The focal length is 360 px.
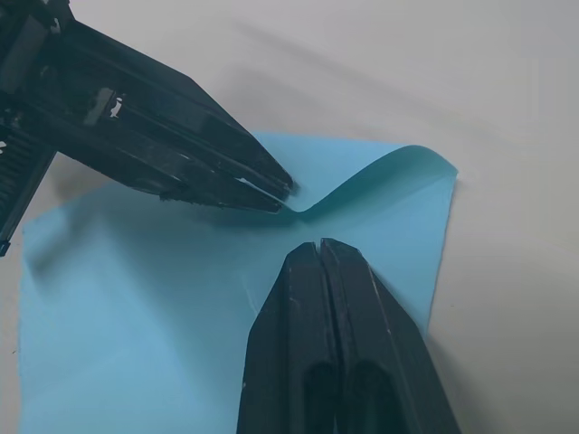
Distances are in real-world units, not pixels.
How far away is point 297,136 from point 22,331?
11.2 centimetres

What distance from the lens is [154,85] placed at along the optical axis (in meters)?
0.087

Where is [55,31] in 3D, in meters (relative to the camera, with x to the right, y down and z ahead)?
(-0.059, -0.046, 0.088)

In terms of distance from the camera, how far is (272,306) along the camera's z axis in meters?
0.069

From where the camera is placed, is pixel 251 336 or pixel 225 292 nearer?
pixel 251 336

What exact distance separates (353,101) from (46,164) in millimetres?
98

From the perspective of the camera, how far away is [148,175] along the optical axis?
0.299 ft

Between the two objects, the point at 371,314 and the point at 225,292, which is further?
the point at 225,292

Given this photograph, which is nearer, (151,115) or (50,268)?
(151,115)

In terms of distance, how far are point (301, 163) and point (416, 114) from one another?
39 mm

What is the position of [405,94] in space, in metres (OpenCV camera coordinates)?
(0.038, -0.039, 0.115)

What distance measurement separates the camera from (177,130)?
0.088 meters

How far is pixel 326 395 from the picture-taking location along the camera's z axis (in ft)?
0.189

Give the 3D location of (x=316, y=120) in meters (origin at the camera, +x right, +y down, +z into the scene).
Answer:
(0.009, -0.032, 0.120)

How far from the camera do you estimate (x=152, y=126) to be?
0.088 m

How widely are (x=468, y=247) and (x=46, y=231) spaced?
0.139 m

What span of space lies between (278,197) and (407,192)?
0.036 meters

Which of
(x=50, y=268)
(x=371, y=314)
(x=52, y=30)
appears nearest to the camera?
(x=371, y=314)

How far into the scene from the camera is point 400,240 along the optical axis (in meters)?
0.093

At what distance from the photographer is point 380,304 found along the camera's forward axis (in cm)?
6.5

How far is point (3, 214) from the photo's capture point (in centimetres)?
10.4

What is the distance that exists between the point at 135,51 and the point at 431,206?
8.7 cm

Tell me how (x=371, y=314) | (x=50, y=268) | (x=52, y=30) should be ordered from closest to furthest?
(x=371, y=314) < (x=52, y=30) < (x=50, y=268)
